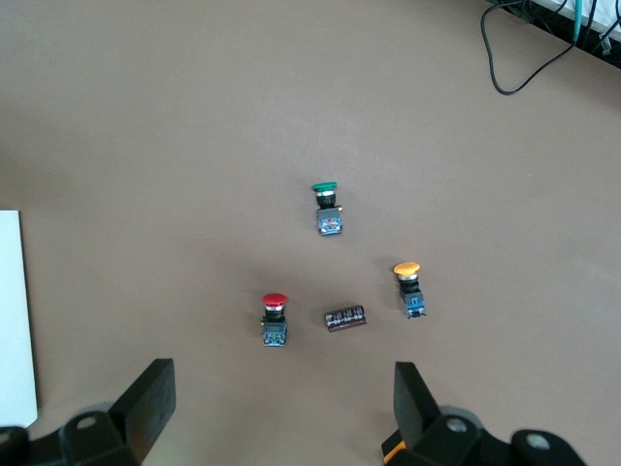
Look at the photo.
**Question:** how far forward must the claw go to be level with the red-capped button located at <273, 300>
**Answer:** Around 402mm.

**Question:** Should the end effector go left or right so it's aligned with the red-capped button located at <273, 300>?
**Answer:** Left.

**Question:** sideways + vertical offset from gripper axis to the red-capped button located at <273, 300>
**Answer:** Left 46mm, down 88mm.

